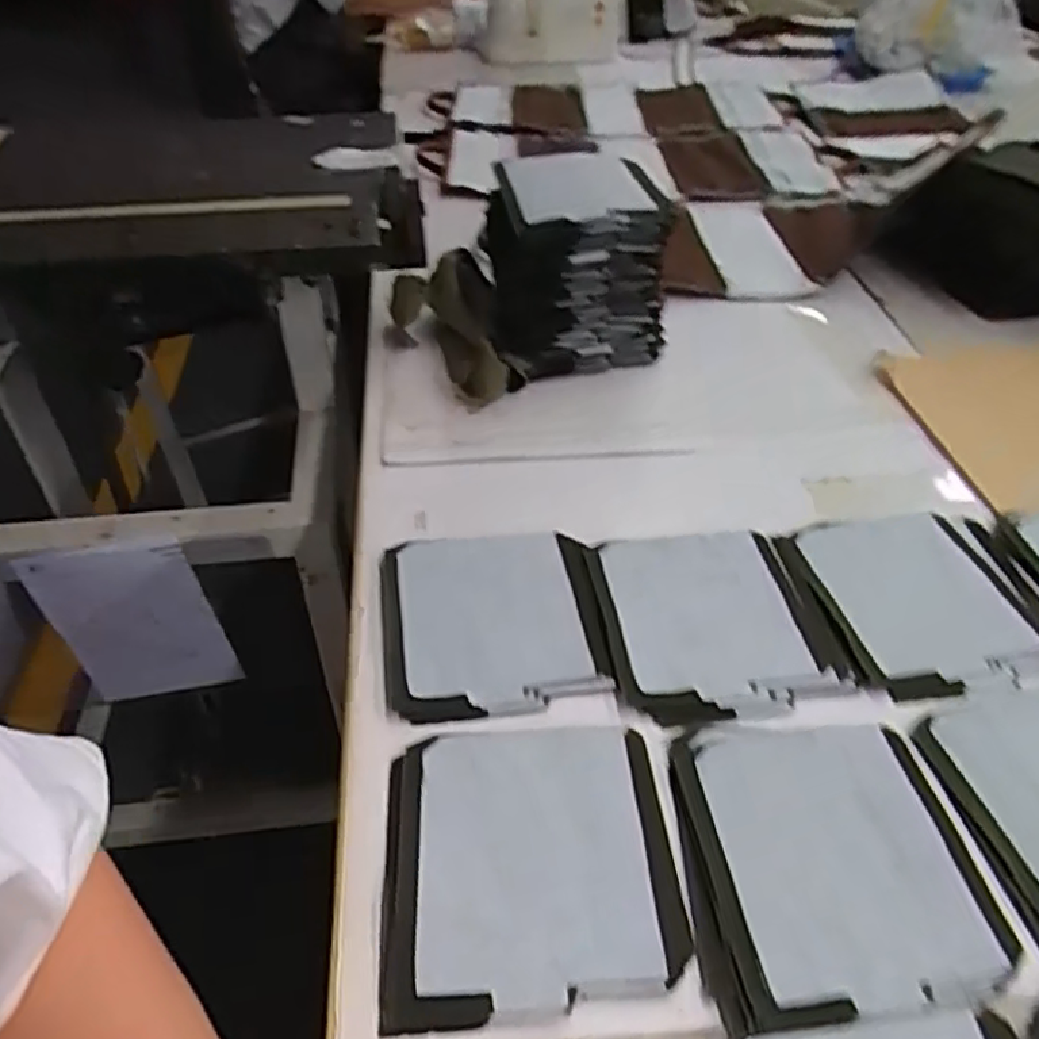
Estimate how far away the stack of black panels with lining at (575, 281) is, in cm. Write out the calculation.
Opposite edges: (572, 152), (572, 375)
Actual size ~ 19.6 cm
Size in the image = 375 - 152 = 223 px
Focal length ~ 810 px
Distance from the camera = focal length * actual size / size in the image = 810 * 19.6 / 223 = 71.2 cm
